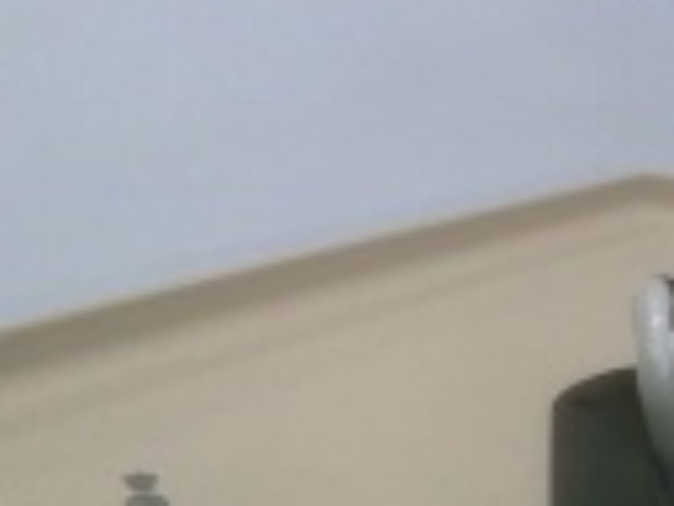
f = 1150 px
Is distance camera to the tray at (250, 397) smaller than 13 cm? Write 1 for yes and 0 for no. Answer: 0
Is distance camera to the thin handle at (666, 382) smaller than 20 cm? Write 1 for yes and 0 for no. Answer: 1
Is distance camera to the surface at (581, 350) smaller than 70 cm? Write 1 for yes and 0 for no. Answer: 1
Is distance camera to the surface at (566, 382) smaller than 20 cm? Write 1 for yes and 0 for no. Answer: 0
